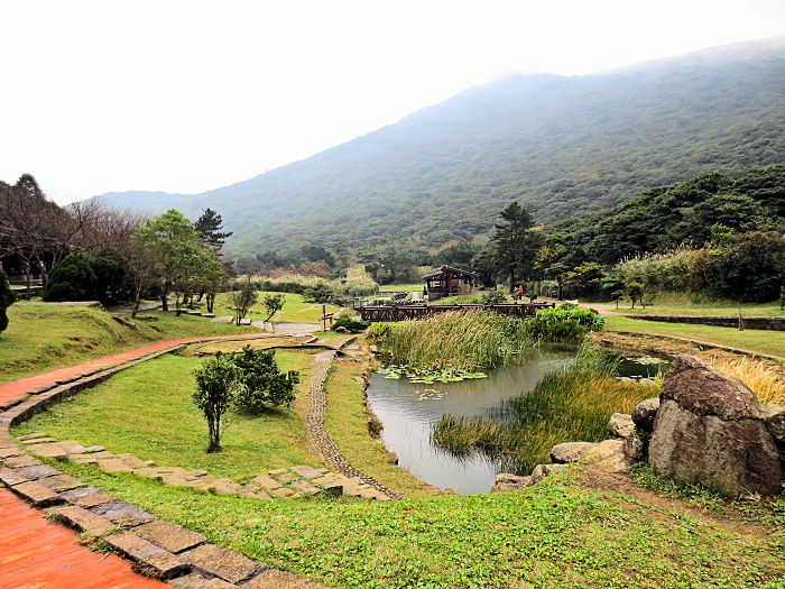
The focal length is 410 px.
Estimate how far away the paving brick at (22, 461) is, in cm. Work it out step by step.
Edge pixels: (3, 463), (37, 459)
Real span: about 34.8 cm
Span in the image = sqrt((37 - 3)^2 + (463 - 459)^2) = 34 px
Depth = focal length * real span / span in the image = 410 * 34.8 / 34 = 419.6 cm
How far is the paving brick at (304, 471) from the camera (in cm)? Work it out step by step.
Edge pixels: (291, 467), (321, 476)
Real span: about 39.1 cm
Span in the image = sqrt((321 - 291)^2 + (476 - 467)^2) = 31 px
Depth = focal length * real span / span in the image = 410 * 39.1 / 31 = 517.1 cm
